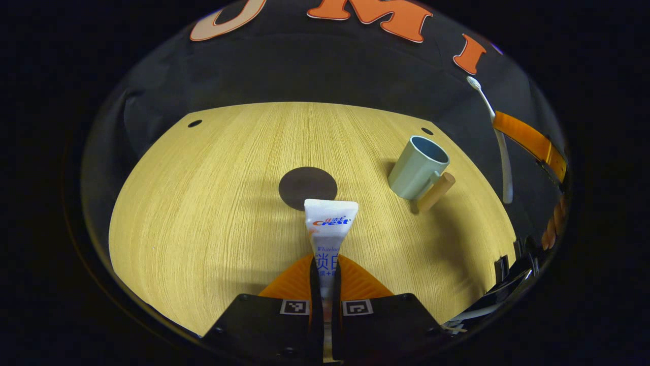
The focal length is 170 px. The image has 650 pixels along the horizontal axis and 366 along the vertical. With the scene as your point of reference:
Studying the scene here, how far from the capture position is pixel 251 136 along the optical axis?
0.325 m

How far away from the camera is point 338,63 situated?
1.243ft

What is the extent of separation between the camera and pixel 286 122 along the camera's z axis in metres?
0.379
